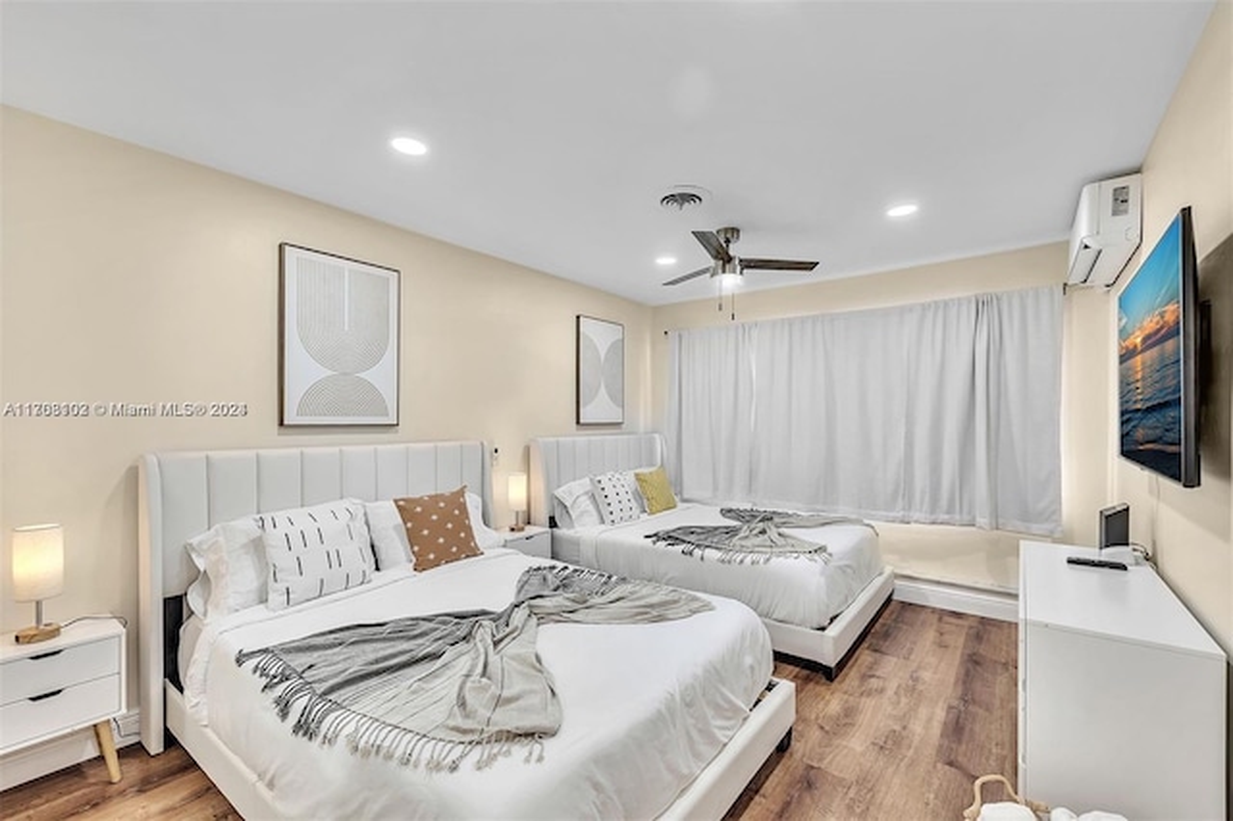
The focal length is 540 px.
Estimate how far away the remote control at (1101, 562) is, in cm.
230.7
